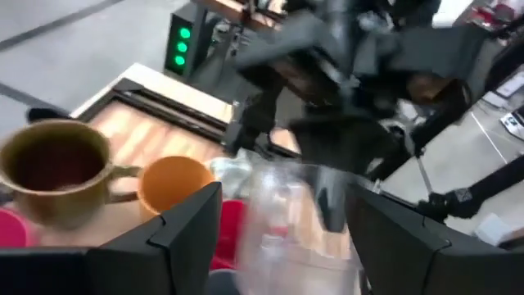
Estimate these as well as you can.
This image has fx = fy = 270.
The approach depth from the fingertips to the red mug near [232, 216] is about 19.2 cm.
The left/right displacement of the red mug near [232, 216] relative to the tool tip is 5.1 cm to the left.
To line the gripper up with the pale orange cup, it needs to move 11.7 cm to the left.
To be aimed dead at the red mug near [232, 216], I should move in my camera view down.
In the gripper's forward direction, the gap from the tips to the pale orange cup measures 19.3 cm.
